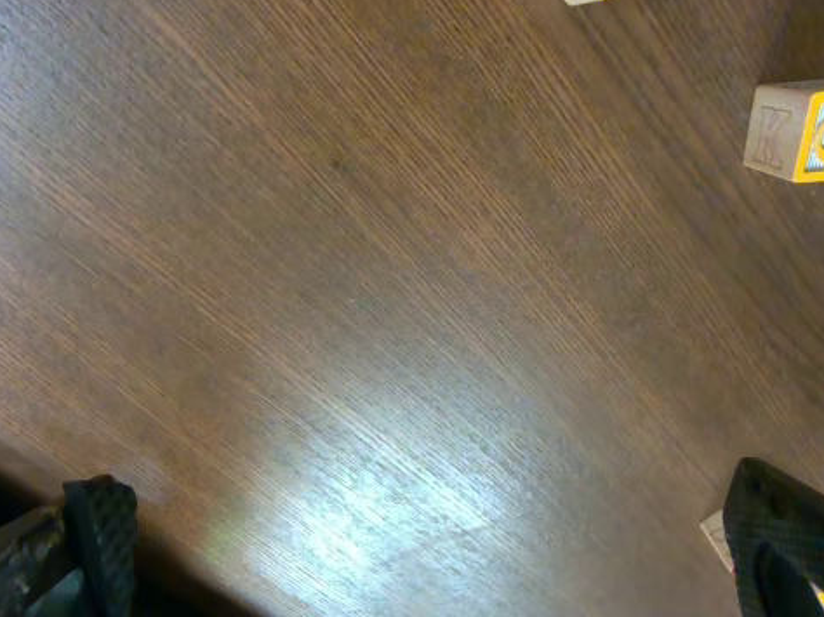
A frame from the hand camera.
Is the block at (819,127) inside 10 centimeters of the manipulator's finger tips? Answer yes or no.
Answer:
no
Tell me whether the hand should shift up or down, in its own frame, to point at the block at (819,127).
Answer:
up
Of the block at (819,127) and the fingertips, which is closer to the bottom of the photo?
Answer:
the fingertips
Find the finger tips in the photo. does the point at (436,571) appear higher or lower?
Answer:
lower
